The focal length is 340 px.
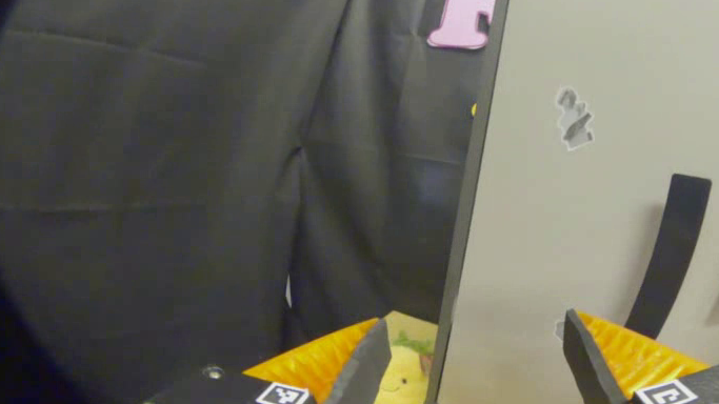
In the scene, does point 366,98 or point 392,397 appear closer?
point 392,397

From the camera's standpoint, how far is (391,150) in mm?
1024

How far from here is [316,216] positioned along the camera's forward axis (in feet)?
3.677

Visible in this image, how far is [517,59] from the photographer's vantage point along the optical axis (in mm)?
312

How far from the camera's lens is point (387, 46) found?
997 mm

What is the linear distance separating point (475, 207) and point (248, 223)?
777mm

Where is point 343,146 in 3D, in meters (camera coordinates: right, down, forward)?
(-0.054, -0.192, 1.047)

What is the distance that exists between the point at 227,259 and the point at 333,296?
393 mm

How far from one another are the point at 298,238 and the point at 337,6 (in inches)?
36.65

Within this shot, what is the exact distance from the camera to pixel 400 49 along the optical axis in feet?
3.206

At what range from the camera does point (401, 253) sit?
3.430ft

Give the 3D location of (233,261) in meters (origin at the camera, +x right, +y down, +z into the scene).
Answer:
(-0.395, 0.207, 0.964)

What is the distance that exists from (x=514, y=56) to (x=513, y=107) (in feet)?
0.233

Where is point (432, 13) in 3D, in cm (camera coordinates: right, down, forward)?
(19.2, -69.1, 91.5)

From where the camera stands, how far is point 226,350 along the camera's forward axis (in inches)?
37.50

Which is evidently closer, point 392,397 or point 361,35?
point 392,397

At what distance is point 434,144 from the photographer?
94.8cm

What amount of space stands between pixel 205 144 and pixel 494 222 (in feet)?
2.576

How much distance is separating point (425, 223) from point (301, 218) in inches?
16.60

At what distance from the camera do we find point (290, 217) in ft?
3.639

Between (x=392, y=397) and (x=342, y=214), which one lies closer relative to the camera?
(x=392, y=397)
